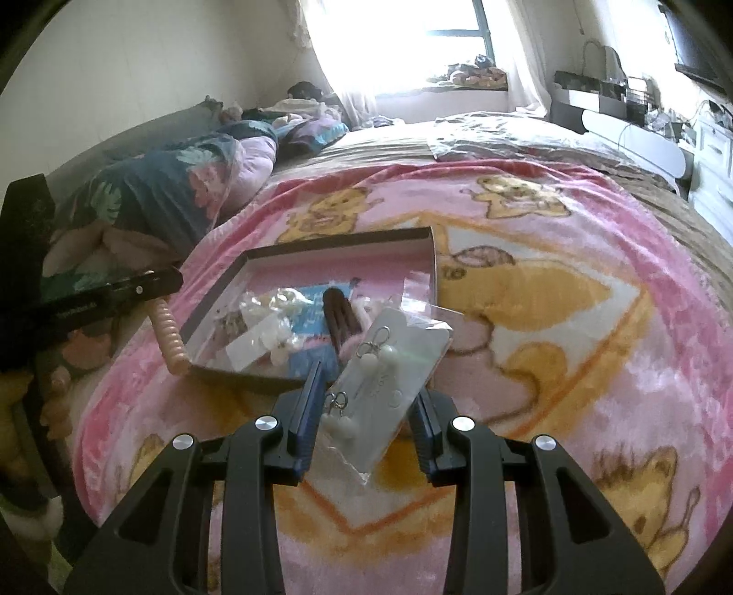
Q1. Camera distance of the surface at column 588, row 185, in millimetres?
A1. 433 mm.

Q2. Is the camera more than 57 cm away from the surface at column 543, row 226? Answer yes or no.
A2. No.

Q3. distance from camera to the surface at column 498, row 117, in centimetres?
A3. 121.0 cm.

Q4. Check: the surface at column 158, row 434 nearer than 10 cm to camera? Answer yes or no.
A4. No.

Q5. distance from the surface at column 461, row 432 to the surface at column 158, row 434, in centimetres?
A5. 32.2 cm.

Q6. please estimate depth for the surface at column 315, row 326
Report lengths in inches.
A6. 12.1 in.

